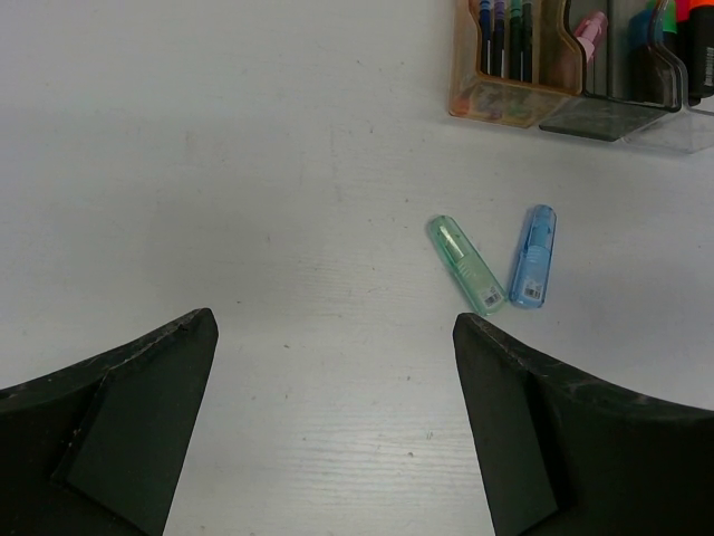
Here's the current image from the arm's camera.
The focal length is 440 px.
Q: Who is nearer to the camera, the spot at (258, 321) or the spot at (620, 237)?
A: The spot at (258, 321).
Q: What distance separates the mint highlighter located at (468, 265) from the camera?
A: About 335 mm.
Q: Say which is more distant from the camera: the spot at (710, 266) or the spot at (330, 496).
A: The spot at (710, 266).
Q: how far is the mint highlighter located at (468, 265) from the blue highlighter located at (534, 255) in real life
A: About 57 mm.
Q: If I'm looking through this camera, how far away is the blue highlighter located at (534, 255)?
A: About 344 mm.
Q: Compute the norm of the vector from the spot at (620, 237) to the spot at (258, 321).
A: About 310 mm.
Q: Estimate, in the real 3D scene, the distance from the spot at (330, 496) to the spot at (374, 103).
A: About 302 mm.
